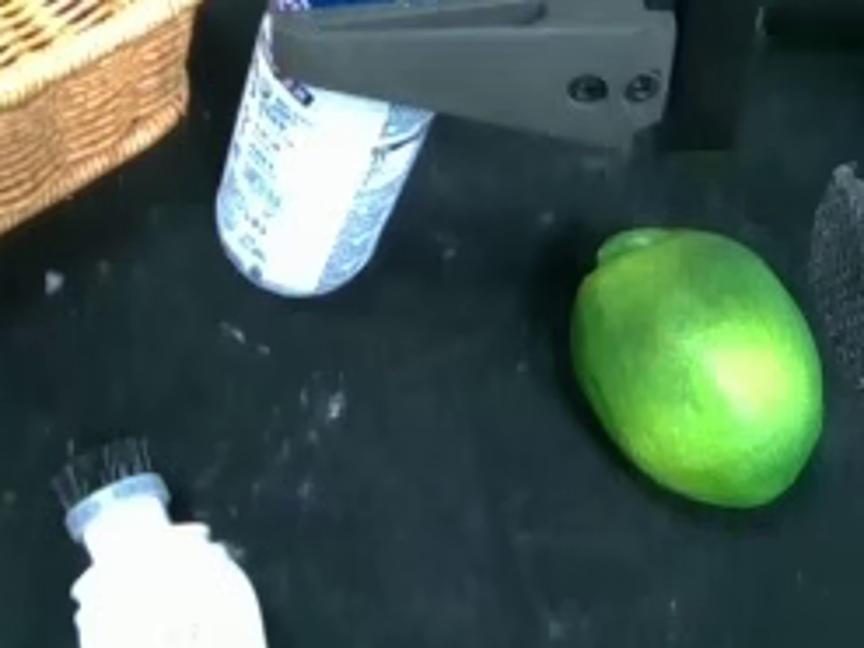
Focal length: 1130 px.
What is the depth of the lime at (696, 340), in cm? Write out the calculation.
Actual span ≈ 7.4 cm
Edge pixels: (696, 232), (696, 499)
Apparent span = 499 − 232 = 267 px
Depth = focal length × actual span ÷ apparent span = 1130 × 7.4 ÷ 267 = 31.3 cm
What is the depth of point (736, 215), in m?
0.40
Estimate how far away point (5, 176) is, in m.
0.32
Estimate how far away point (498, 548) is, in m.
0.32
